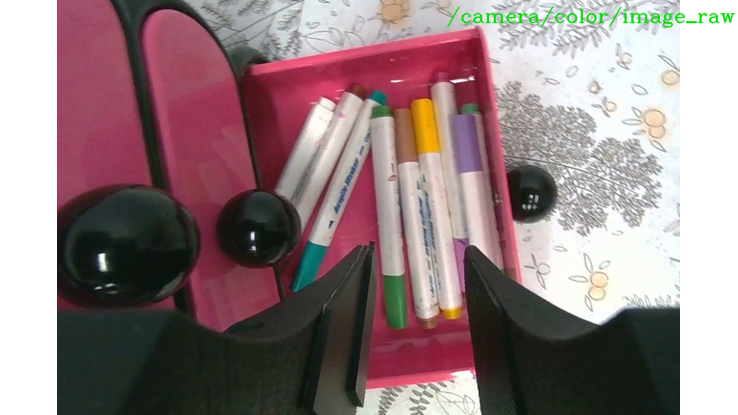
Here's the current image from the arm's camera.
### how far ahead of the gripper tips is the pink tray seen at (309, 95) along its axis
0.113 m

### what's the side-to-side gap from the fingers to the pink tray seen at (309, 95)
left by 0.065 m

